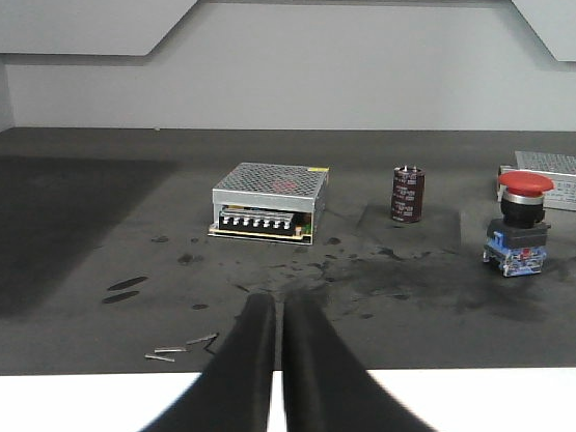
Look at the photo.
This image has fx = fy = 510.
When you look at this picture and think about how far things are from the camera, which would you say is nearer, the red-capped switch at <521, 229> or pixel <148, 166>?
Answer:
The red-capped switch at <521, 229>
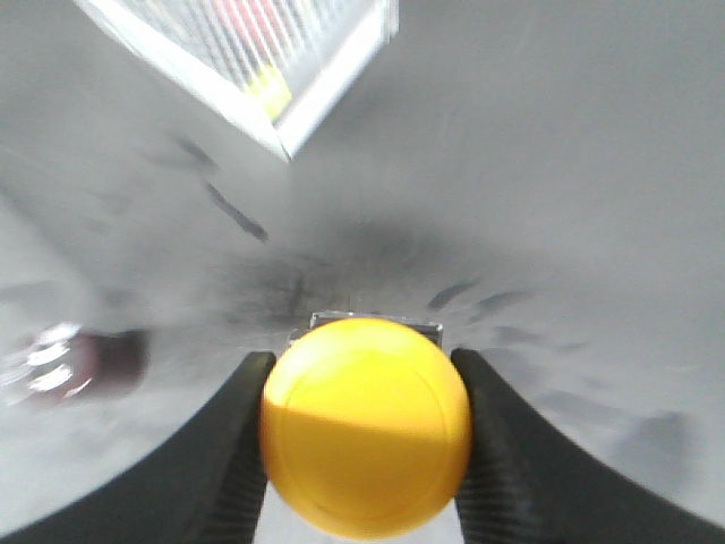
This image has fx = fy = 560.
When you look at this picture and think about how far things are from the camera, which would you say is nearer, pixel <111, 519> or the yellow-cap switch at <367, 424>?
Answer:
Pixel <111, 519>
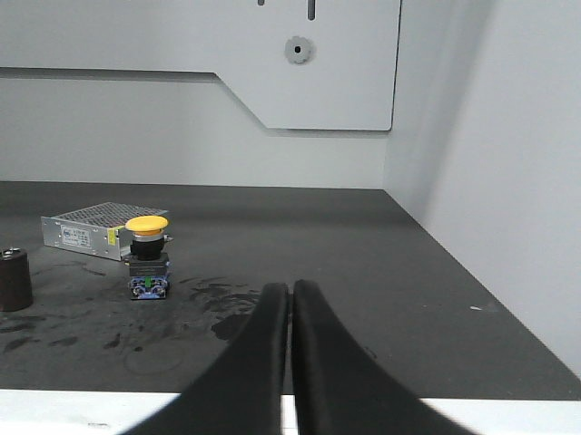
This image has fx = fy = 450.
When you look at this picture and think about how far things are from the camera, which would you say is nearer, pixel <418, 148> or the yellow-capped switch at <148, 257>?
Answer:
The yellow-capped switch at <148, 257>
